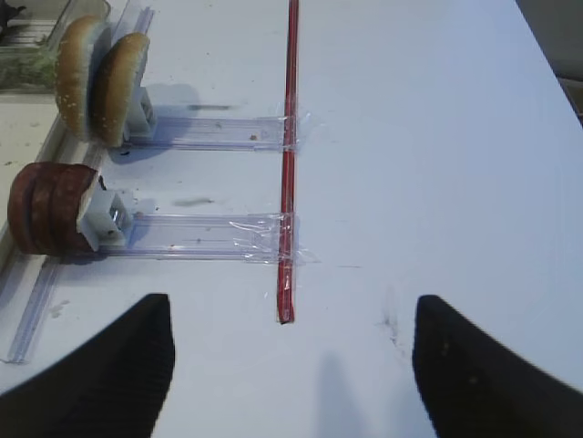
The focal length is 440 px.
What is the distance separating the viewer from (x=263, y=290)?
312mm

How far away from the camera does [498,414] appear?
2.94 inches

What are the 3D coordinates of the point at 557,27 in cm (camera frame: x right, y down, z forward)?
(58.9, -39.7, 100.4)

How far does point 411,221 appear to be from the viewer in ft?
1.140

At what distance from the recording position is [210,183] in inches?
14.47

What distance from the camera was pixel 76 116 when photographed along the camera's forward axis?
0.314 m

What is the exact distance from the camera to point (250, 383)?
0.901 feet

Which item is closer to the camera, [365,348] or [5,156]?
[365,348]

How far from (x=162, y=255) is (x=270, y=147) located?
13.3cm

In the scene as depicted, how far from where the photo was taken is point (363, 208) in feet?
1.164

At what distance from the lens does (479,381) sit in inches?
3.25

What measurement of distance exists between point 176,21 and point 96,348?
1.601 feet

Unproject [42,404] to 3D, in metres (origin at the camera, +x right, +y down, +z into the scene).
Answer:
(-0.039, 0.031, 0.069)

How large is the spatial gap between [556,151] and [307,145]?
21.8cm

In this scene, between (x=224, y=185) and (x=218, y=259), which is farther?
(x=224, y=185)

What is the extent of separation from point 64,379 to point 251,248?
0.834 feet
